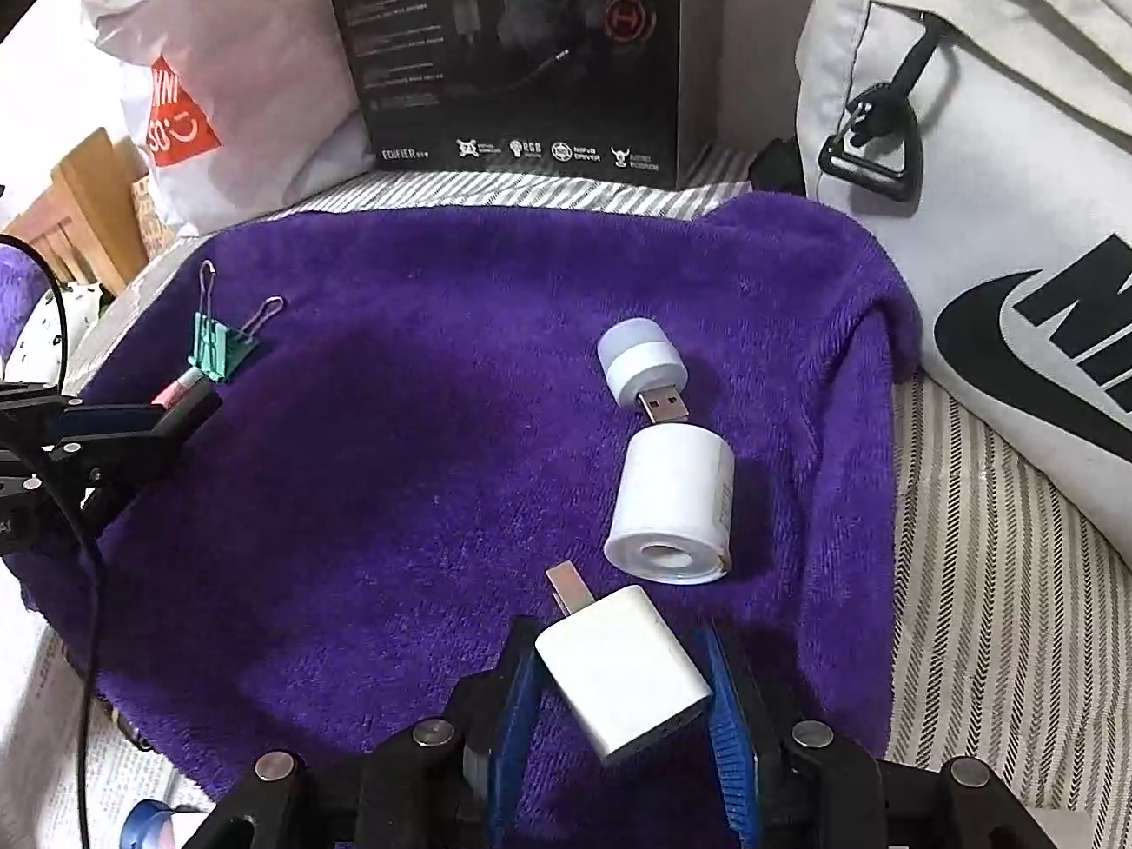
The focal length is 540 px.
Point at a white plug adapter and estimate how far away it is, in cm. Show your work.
Location: (623, 668)
Opposite edges: (557, 683), (661, 619)
Apparent span = √((661 − 557)² + (683 − 619)²) = 122 px
True span ≈ 2.4 cm
Depth = focal length × true span / apparent span = 540 × 2.4 / 122 = 10.6 cm
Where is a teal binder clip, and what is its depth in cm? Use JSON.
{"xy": [219, 349], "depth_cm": 18.2}
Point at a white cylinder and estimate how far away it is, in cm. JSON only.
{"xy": [672, 507], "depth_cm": 11.9}
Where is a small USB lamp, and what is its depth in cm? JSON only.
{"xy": [638, 364], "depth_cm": 14.9}
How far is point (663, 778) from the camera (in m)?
0.11
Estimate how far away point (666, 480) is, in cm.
12.3
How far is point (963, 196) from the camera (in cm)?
11.6
